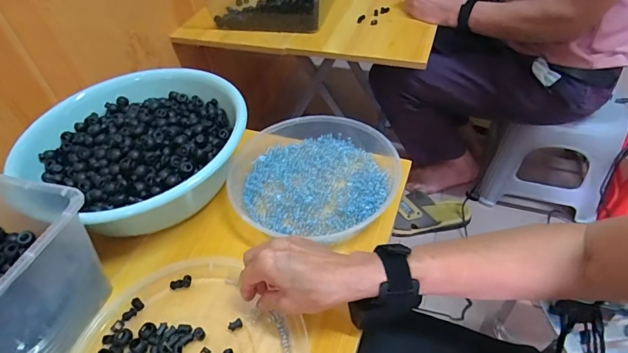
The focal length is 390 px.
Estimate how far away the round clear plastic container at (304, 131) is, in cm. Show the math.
Edge pixels: (226, 181), (403, 181)
Physical size: about 24.7 cm
Size in pixels = 403 - 226 = 177 px
Distance = focal length * physical size / size in pixels = 390 * 24.7 / 177 = 54.4 cm
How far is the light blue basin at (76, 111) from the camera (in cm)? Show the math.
Edge pixels: (9, 152), (233, 152)
Physical size: about 32.0 cm
Size in pixels = 233 - 9 = 224 px
Distance = focal length * physical size / size in pixels = 390 * 32.0 / 224 = 55.7 cm
